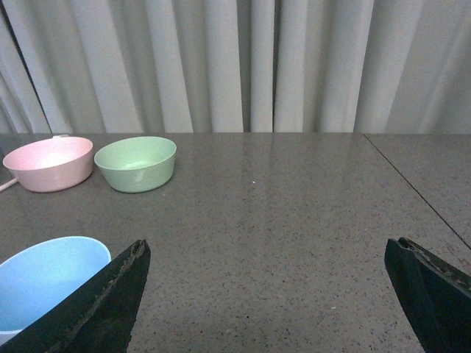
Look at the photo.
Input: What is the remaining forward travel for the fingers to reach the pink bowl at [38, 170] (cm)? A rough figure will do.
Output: 27 cm.
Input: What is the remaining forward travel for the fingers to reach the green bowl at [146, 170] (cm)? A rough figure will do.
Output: 27 cm.
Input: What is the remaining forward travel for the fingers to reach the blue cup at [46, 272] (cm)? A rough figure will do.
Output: 7 cm.
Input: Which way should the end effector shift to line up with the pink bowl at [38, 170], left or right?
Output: Left, that's it.
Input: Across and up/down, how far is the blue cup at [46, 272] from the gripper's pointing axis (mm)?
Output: To line the gripper up with the blue cup at [46, 272] in its own frame, it should move 145 mm to the left and 94 mm down.
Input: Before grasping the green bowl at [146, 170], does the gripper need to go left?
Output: Yes
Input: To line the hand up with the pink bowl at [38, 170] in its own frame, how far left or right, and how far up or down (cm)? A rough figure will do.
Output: The alignment correction needed for the pink bowl at [38, 170] in gripper coordinates is 28 cm to the left and 12 cm down.
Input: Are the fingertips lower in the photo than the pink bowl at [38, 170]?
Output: Yes.
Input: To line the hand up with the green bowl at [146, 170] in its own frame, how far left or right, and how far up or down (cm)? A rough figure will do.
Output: Aligning the claw with the green bowl at [146, 170] in the gripper's frame takes 13 cm to the left and 12 cm down.
